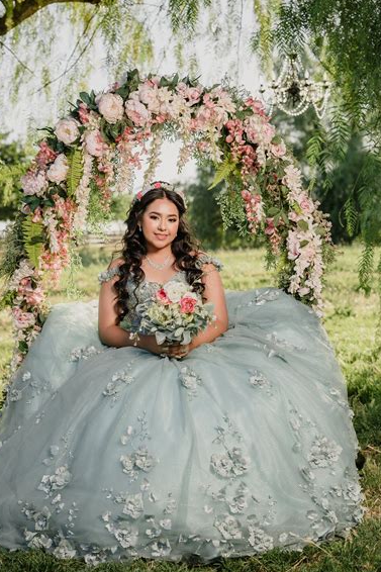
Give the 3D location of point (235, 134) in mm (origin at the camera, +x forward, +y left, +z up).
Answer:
(5072, -288, 957)

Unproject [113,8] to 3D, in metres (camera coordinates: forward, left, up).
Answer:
(5.23, 0.50, 1.82)

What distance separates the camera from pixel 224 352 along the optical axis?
4580mm

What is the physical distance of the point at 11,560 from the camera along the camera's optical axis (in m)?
4.04

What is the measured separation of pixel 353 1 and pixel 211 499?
9.55 feet

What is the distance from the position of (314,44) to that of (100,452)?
8.72 ft

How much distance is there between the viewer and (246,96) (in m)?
5.17

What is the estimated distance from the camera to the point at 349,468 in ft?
14.8

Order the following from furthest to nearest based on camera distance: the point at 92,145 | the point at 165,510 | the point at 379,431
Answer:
the point at 379,431
the point at 92,145
the point at 165,510

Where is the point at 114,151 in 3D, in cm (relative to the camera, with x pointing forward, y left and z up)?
(495, 47, 84)

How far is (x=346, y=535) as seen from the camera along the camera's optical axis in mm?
4302

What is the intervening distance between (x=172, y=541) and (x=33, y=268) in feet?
6.18

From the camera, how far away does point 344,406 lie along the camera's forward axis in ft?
15.5

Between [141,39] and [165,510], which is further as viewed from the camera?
[141,39]

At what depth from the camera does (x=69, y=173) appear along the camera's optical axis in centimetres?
481

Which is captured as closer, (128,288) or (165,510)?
(165,510)

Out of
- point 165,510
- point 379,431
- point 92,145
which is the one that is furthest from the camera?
point 379,431

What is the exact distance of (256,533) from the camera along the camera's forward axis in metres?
4.02

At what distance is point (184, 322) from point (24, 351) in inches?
51.0

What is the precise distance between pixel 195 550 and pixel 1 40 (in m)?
3.90

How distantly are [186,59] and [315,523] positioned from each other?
3048 millimetres

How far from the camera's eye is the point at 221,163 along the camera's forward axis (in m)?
5.09

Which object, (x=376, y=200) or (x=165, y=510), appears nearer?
(x=165, y=510)
